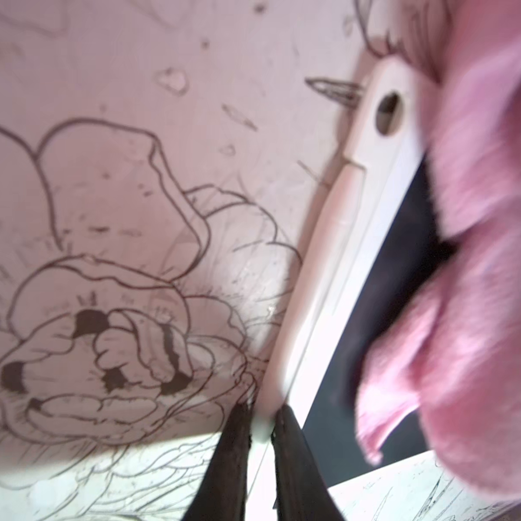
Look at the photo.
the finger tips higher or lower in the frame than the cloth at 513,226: Lower
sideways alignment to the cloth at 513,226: Right 5.8cm
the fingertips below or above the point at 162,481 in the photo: Above
